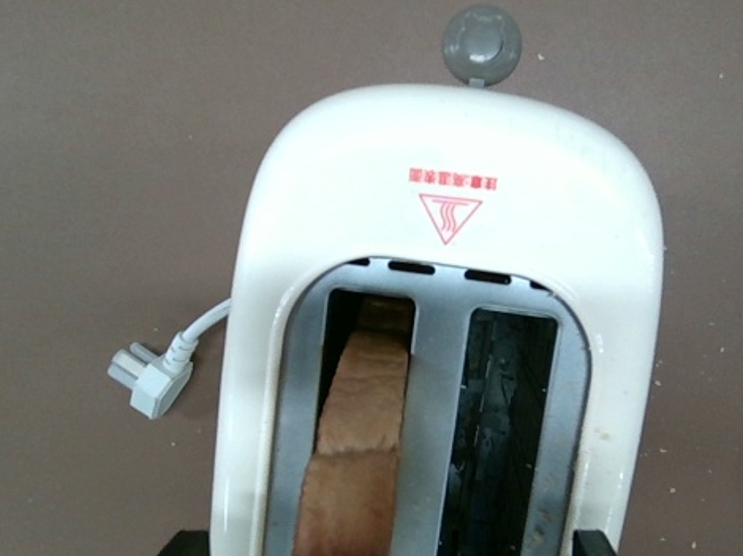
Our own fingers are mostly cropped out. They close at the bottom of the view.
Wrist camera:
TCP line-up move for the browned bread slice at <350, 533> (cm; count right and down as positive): [-0.5, -2.3]
